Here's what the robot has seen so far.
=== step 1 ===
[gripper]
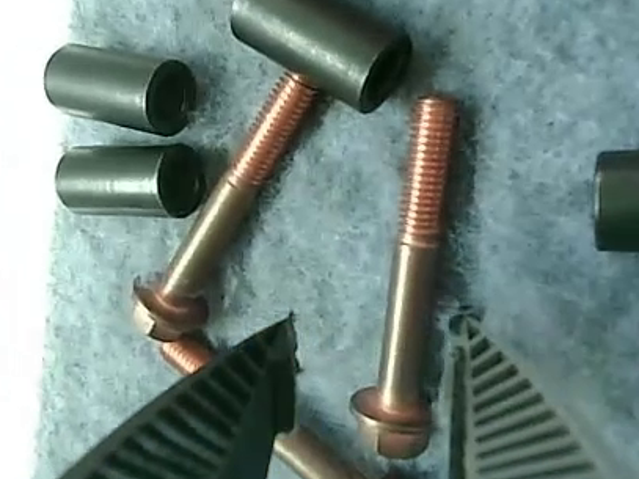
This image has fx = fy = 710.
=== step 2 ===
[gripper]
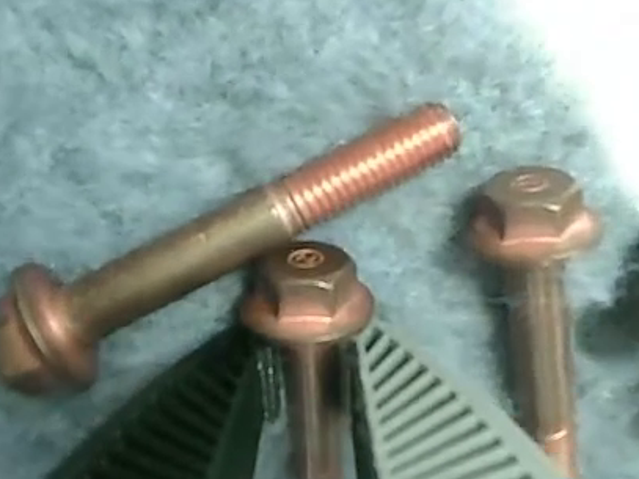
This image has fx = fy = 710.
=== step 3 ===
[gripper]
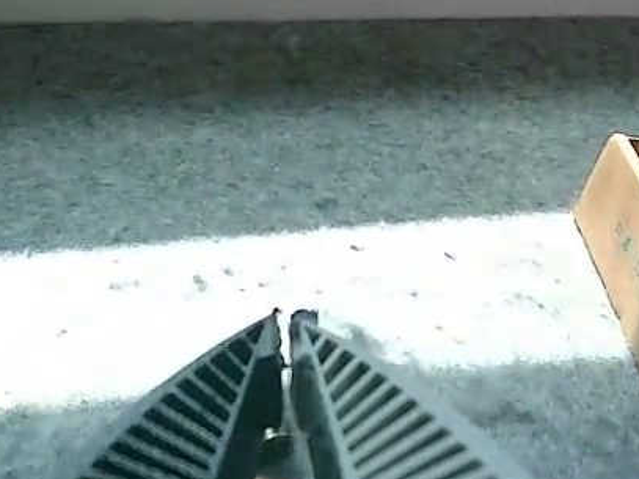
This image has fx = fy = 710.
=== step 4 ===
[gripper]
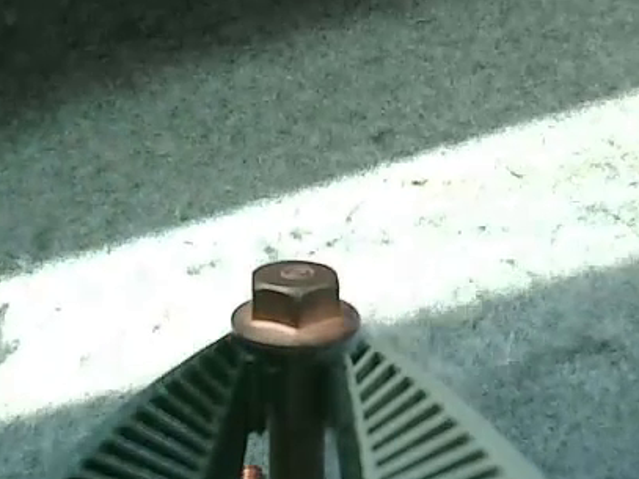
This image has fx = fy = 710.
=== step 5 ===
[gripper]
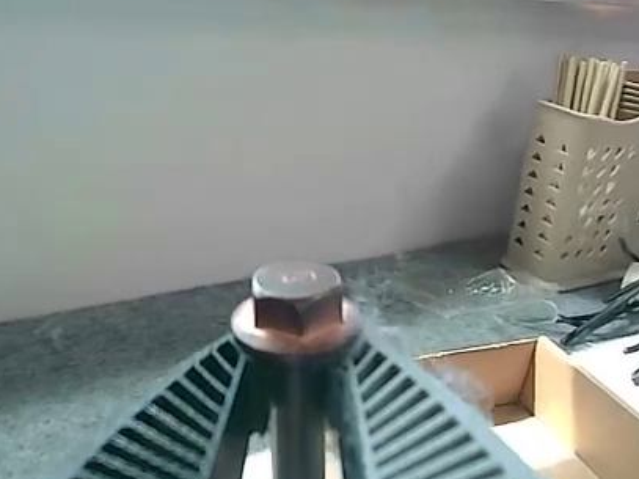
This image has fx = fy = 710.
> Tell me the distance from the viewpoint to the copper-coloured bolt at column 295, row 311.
11.9 centimetres.
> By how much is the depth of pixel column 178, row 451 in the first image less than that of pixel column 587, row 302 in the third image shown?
21.5 centimetres.
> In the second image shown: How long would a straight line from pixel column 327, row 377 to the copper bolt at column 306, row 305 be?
1.5 centimetres.
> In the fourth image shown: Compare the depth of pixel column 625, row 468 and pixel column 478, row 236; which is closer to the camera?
Pixel column 625, row 468.
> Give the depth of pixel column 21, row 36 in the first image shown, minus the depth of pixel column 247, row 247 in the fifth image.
-38.6 centimetres.
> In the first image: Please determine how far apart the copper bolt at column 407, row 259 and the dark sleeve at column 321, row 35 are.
4.8 centimetres.
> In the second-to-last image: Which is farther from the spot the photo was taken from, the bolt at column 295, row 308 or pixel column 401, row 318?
Pixel column 401, row 318.
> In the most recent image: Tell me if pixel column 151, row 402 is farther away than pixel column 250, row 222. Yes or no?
No.
